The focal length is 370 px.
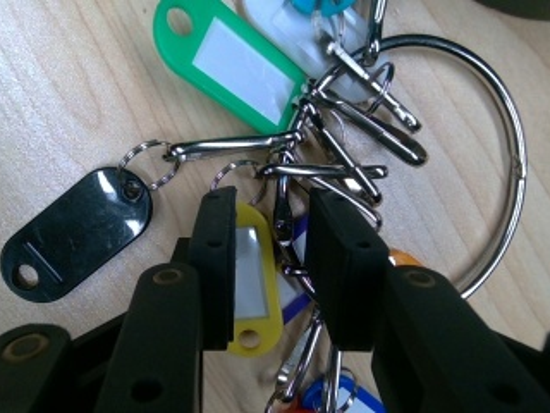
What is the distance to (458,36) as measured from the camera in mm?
119

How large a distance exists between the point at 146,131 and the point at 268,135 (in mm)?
34

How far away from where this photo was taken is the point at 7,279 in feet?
0.326

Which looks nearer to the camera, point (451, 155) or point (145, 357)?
point (145, 357)

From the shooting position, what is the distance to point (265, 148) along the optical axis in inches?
4.21

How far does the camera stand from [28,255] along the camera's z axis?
0.324 feet

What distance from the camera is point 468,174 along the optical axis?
13.0cm

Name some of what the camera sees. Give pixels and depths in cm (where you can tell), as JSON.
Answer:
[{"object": "yellow tag", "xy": [253, 284], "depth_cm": 9.5}, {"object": "large ring", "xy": [501, 155]}, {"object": "black tag", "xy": [78, 233], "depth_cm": 10.1}, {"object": "green tag", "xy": [231, 66], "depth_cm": 10.0}]

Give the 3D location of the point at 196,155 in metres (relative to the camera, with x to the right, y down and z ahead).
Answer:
(-0.022, -0.014, 0.103)

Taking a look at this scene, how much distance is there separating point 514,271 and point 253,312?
0.105m

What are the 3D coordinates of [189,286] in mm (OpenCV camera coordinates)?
(-15, 14, 64)

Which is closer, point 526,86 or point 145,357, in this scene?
point 145,357

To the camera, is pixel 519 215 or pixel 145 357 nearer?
pixel 145 357

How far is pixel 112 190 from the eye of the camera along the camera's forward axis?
10.1cm

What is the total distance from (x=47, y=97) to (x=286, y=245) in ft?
0.245

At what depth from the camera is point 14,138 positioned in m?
0.094

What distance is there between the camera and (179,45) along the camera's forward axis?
0.313 ft

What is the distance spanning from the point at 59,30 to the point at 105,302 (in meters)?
0.077
